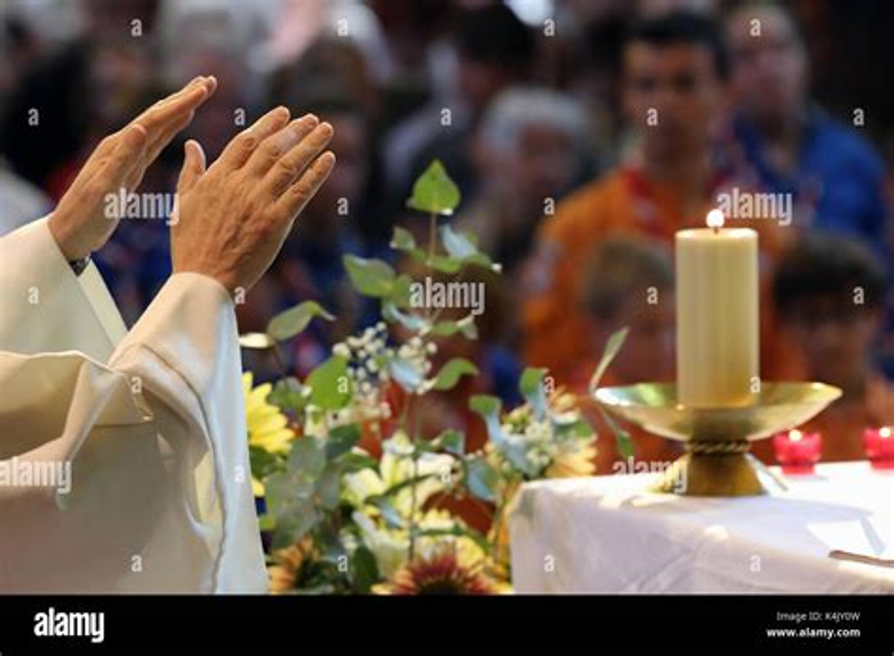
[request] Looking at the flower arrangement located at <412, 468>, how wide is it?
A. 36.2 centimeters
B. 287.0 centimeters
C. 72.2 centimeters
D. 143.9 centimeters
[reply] A
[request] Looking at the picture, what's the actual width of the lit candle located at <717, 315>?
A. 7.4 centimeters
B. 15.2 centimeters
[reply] A
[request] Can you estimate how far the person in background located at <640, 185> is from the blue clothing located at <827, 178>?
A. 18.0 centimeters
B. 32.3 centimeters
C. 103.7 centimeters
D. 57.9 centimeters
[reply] B
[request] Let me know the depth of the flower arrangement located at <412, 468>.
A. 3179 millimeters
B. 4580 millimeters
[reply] A
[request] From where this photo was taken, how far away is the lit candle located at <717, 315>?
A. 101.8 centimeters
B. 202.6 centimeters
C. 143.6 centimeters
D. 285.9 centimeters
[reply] D
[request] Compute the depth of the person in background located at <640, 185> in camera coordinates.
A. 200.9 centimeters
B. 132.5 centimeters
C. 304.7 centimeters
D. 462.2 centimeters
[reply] D
